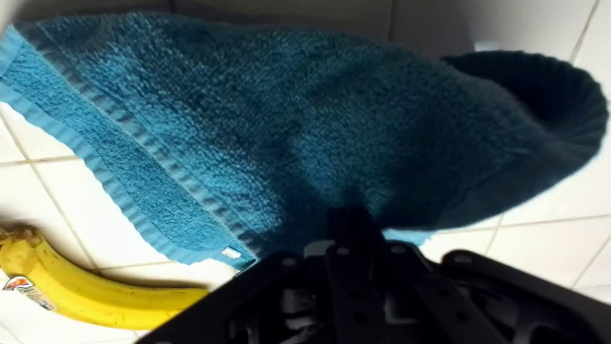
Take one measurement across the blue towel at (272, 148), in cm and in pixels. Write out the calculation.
Actual span ≈ 24.7 cm
Edge pixels: (30, 122), (559, 180)
Apparent span = sqrt((559 - 30)^2 + (180 - 122)^2) = 532 px
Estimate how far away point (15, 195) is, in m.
0.26
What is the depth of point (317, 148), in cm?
16.3
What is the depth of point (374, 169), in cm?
16.2
